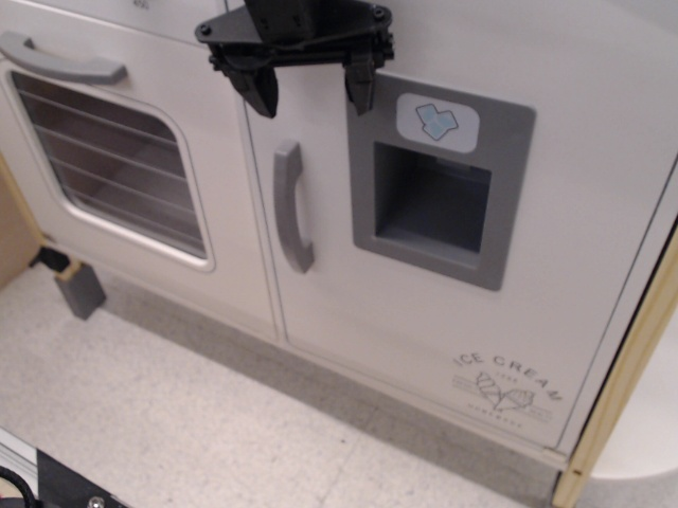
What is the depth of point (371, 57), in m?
0.338
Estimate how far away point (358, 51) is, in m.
0.334
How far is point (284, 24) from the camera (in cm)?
31.4
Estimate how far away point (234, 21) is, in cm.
33.9
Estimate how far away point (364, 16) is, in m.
0.324
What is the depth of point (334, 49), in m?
0.342
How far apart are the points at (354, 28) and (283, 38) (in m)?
0.036
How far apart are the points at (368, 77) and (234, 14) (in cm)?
7.8
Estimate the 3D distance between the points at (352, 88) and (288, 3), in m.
0.065
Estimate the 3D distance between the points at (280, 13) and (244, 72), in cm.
5.0
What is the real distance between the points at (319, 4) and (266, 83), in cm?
6.3
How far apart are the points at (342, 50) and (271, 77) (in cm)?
6.3
